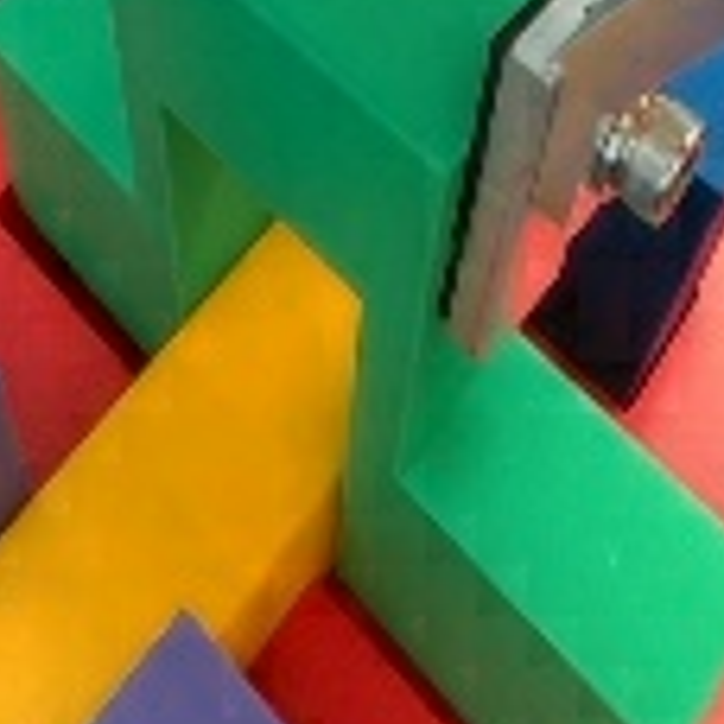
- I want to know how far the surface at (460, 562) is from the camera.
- 6.3 inches.
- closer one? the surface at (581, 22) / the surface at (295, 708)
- The surface at (581, 22).
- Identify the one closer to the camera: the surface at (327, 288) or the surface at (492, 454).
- The surface at (492, 454).
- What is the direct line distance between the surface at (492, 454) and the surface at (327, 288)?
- 1.8 inches.
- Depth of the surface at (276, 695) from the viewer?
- 7.4 inches.
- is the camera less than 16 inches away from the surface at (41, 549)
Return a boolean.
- True
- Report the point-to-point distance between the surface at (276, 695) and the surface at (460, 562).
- 1.9 inches.
